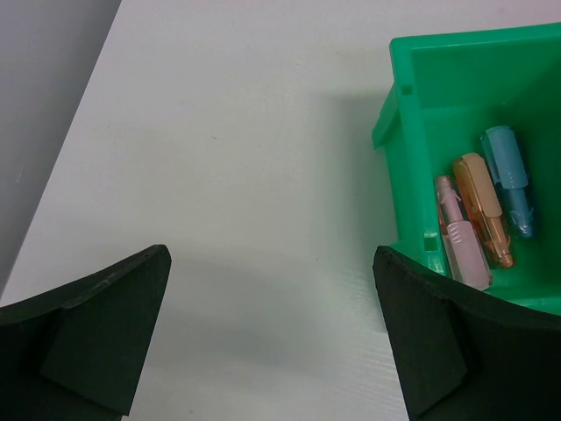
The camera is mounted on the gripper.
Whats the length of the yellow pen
around 3.3 inches
